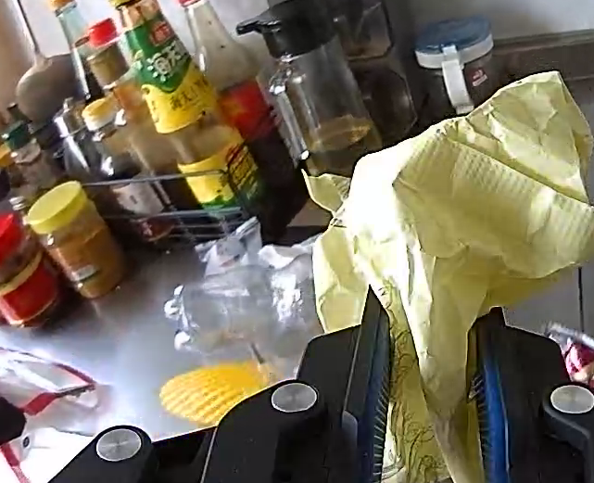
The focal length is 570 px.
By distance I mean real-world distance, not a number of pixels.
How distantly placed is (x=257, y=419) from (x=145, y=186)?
21.00 inches

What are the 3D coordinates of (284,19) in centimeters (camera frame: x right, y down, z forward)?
(-1.6, -18.9, 46.5)

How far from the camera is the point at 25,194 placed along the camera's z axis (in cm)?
59.9

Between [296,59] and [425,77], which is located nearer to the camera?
[296,59]

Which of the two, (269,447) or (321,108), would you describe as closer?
(269,447)

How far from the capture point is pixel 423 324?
0.325 ft

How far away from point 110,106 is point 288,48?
0.19 m

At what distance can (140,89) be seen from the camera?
53.4cm

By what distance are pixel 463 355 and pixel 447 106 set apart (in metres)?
0.53

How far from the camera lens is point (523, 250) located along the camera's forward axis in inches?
4.00

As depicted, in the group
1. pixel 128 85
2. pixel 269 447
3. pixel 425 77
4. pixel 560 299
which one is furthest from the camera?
pixel 425 77

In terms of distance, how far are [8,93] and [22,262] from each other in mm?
335

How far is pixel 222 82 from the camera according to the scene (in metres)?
0.56

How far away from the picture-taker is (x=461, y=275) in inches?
3.99

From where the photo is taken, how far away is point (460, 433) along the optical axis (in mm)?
100

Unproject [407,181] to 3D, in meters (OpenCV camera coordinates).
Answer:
(0.020, -0.011, 0.103)

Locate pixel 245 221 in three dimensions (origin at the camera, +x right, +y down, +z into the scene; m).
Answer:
(-0.051, -0.019, 0.554)

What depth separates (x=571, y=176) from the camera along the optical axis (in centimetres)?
9.9

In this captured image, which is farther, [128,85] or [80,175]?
[80,175]

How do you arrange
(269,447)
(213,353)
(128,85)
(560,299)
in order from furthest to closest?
1. (128,85)
2. (213,353)
3. (560,299)
4. (269,447)

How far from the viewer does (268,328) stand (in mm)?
474

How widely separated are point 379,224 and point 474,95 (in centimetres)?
50.4
